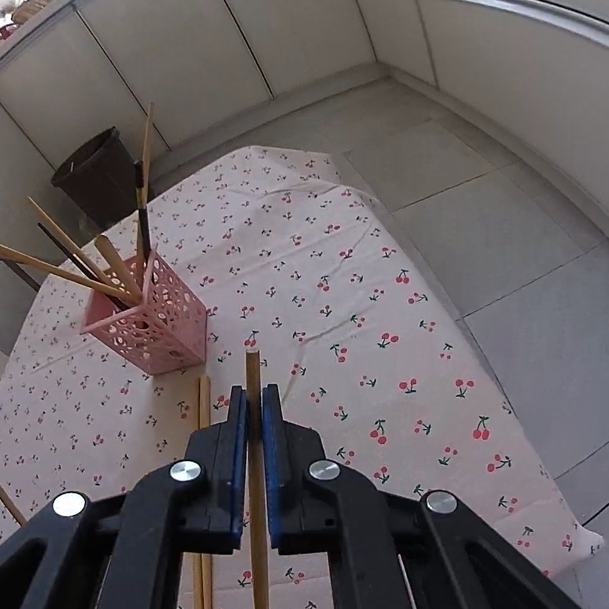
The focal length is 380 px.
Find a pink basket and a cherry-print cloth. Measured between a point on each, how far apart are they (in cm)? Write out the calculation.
Pink basket: at (162, 334), depth ~ 31.8 cm
Cherry-print cloth: at (292, 266), depth ~ 38.3 cm
Gap in the image plane ~ 13.7 cm
Depth gap = 38.3 - 31.8 = 6.5 cm
Straight-line distance = sqrt(gap in the image plane**2 + depth gap**2) = sqrt(13.7**2 + 6.5**2) = 15.2 cm
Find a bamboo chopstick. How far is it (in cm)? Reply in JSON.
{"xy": [256, 542], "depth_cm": 10.9}
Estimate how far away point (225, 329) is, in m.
0.372
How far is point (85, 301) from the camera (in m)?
0.509
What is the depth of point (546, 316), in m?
0.463
